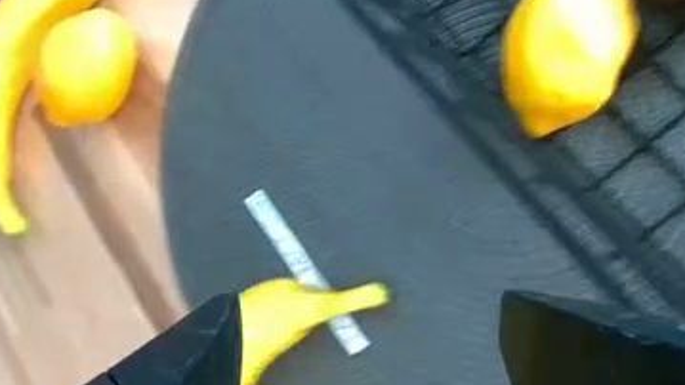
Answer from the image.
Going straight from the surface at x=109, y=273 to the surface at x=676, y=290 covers 28.7 centimeters.
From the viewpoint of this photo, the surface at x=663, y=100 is 27.2 centimeters away.
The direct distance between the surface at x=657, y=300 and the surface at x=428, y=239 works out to 9.9 centimeters.
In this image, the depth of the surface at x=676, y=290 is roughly 25.9 centimeters.
